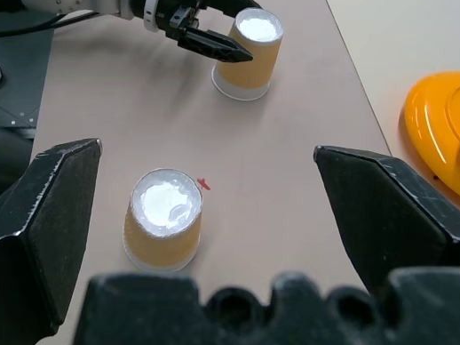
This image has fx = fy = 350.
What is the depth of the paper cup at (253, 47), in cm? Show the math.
Real span ≈ 10.1 cm
Endpoints: (232, 98), (269, 12)
Apparent span = √((269 − 232)² + (98 − 12)²) = 94 px
Distance from the camera = focal length × real span ÷ apparent span = 350 × 10.1 ÷ 94 = 37.6 cm
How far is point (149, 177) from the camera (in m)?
0.264
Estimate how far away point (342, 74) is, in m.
0.457
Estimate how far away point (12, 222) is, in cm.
5.9
